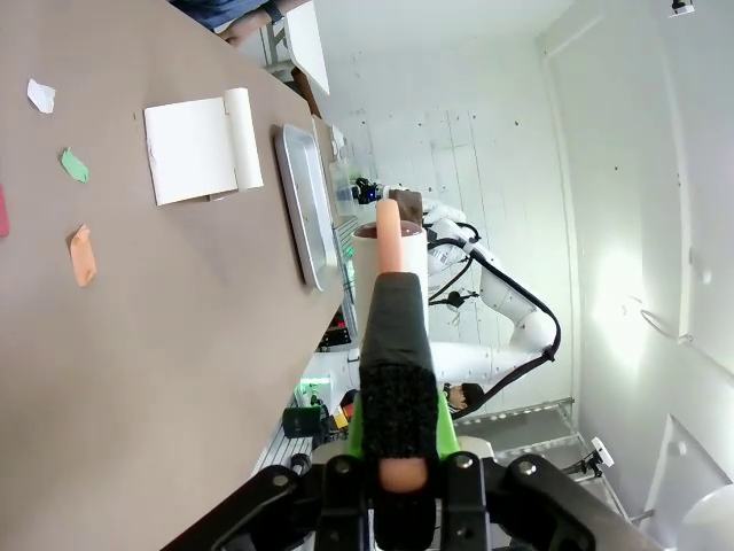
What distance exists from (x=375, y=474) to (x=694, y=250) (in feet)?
8.061

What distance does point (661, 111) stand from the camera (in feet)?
5.944

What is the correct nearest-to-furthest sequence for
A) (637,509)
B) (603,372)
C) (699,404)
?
(699,404) → (637,509) → (603,372)

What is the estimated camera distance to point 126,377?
29.4 centimetres

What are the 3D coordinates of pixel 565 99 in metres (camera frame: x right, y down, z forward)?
(1.714, -1.572, 3.076)

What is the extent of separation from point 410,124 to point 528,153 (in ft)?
3.771

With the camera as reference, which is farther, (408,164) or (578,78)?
(408,164)

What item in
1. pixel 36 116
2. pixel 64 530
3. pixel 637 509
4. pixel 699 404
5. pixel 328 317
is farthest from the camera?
pixel 637 509

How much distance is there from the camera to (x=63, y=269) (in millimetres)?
241

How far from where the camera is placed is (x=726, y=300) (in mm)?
1529

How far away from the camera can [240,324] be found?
0.529 metres

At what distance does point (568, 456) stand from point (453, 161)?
302.5 cm

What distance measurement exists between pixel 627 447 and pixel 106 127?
366.3 cm

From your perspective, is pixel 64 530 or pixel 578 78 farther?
pixel 578 78

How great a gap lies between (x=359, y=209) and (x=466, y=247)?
4.937 ft

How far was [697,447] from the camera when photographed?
1.767 m

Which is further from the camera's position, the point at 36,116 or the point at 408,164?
the point at 408,164

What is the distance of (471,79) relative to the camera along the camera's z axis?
350.7 cm

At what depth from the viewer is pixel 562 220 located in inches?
144.58

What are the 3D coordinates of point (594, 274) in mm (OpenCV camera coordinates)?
(1959, -60, 3227)

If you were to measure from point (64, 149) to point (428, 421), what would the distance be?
0.315 meters

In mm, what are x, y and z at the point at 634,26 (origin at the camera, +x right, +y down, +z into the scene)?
(1586, -1509, 1766)

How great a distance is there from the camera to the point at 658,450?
2.213 m
